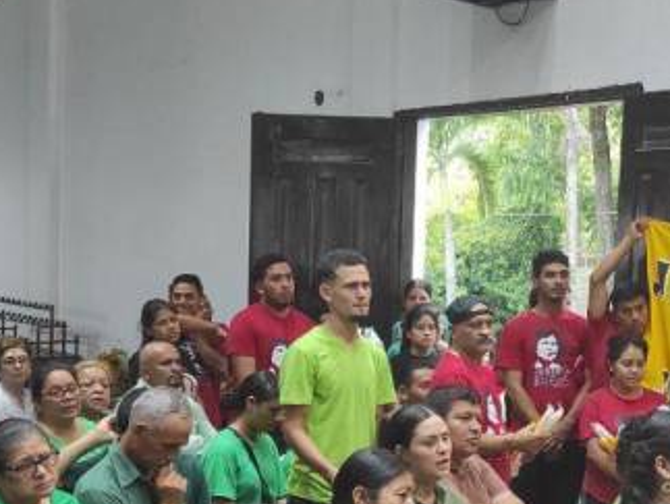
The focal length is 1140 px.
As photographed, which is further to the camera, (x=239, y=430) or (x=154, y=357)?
(x=154, y=357)

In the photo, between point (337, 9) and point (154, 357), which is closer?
point (154, 357)

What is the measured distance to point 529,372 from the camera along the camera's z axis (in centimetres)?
543

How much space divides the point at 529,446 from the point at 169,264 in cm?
521

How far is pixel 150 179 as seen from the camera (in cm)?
966

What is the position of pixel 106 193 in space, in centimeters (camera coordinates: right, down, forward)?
(-191, -47, 1005)

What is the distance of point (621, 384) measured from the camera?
4.78 m

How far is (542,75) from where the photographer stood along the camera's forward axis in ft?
22.5

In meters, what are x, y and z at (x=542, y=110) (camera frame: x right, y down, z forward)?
(1.30, -0.88, 7.15)

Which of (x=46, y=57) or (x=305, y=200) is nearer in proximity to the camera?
(x=305, y=200)

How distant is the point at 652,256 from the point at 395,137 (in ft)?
8.33

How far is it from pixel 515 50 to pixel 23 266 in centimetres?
578

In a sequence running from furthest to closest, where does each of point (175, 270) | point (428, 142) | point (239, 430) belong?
1. point (175, 270)
2. point (428, 142)
3. point (239, 430)

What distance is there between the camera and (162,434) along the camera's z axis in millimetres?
3720

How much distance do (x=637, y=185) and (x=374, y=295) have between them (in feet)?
7.22

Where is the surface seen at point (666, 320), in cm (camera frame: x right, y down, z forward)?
(160, 32, 536)

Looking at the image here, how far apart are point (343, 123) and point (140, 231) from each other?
8.72 ft

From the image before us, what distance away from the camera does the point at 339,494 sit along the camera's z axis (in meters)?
3.24

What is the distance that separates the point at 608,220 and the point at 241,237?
2784 mm

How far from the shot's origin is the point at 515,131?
831 centimetres

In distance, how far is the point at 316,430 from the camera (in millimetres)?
4402

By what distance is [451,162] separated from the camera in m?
8.22

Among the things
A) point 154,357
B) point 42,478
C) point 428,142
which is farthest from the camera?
point 428,142
